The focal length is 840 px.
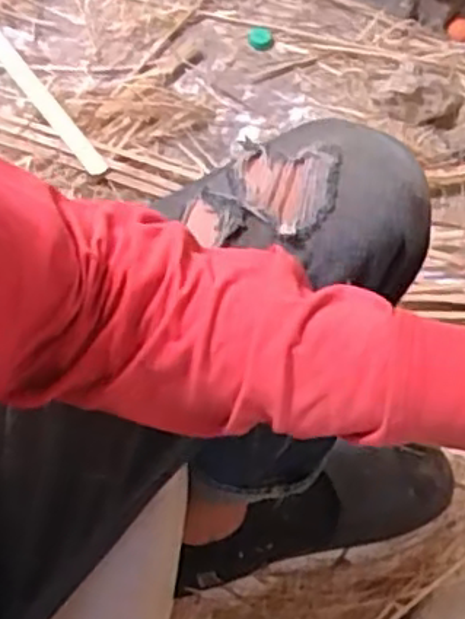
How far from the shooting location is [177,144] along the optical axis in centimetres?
110.4

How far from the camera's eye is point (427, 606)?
83.5cm

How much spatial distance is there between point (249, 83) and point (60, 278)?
2.658ft

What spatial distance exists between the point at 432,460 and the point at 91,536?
1.452 ft

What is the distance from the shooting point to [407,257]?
51.3 centimetres

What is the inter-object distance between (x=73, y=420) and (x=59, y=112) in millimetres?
661

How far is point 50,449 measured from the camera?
0.556m

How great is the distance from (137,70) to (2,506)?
2.489 ft

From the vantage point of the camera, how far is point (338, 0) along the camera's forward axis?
1.219 metres

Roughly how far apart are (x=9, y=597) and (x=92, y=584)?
4.14 inches

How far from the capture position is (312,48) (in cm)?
119.2

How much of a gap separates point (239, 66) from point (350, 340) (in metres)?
0.832

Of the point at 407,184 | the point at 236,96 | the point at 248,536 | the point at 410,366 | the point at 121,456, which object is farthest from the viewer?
the point at 236,96

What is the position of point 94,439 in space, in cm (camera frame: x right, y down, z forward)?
(-9.2, 8.6, 55.6)

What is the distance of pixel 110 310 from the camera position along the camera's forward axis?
1.433ft

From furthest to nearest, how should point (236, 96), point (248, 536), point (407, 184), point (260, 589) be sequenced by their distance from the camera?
point (236, 96) > point (260, 589) > point (248, 536) > point (407, 184)

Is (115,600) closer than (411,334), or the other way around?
(411,334)

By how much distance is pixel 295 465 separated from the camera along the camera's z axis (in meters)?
0.705

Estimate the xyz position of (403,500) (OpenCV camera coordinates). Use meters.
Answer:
(0.182, 0.203, 0.885)

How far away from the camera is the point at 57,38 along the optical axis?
3.908ft

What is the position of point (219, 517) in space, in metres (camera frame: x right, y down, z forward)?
(-0.012, 0.188, 0.753)

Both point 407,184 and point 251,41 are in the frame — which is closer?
point 407,184

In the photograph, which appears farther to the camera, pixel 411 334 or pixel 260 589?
pixel 260 589
